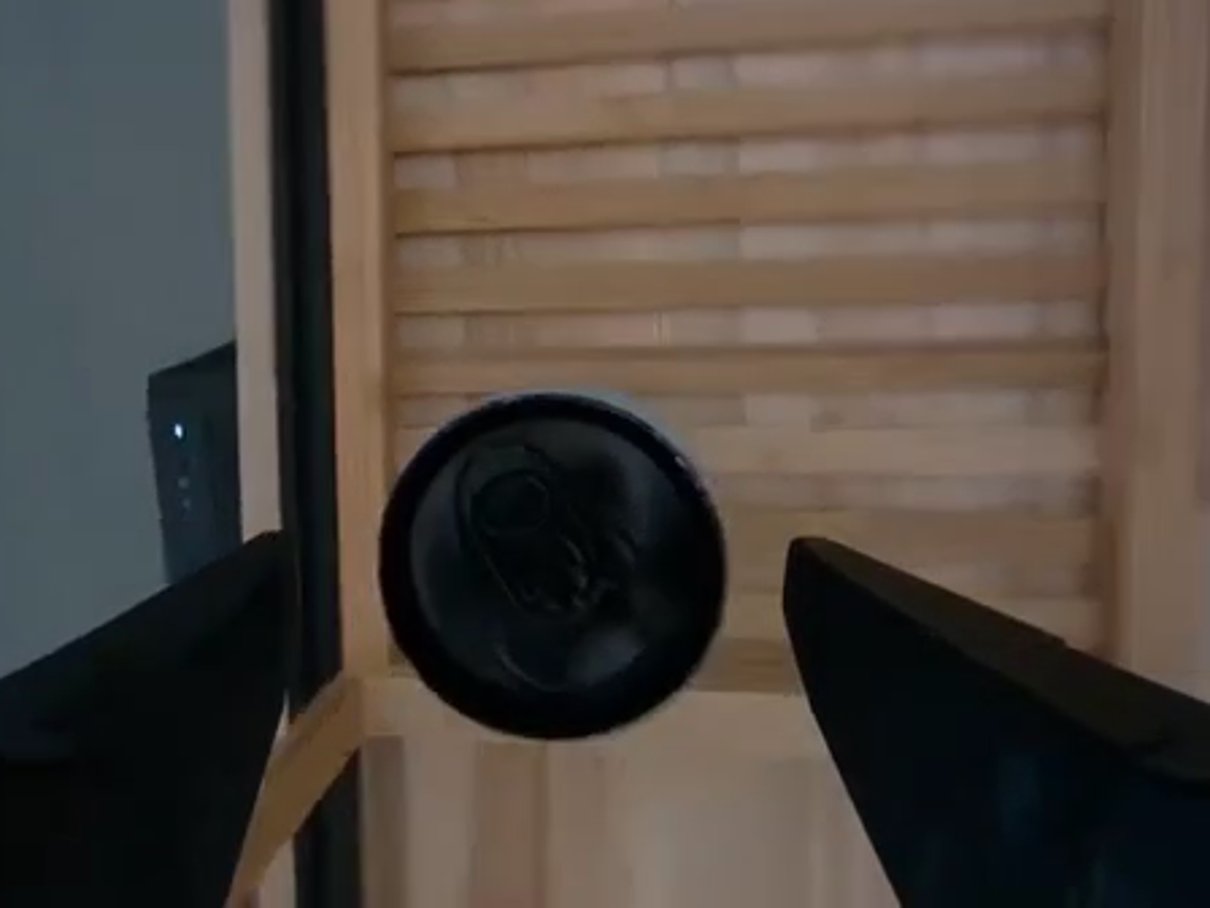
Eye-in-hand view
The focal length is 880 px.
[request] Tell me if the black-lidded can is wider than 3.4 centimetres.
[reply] Yes.
